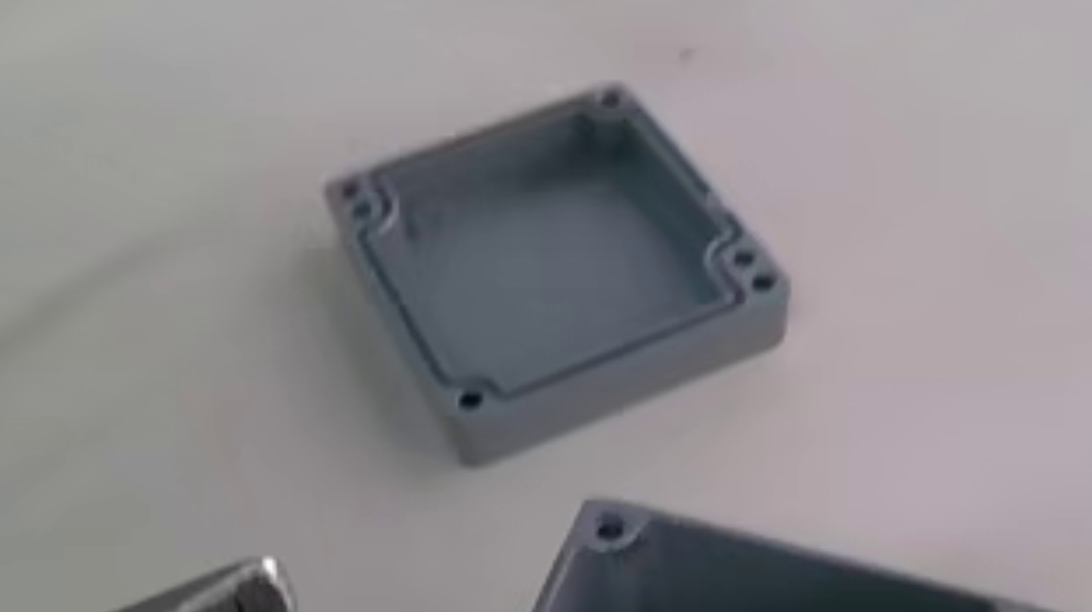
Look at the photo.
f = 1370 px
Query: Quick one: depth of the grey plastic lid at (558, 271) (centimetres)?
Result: Around 27.8 centimetres.
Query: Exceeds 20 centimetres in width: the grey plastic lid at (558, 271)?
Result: No.
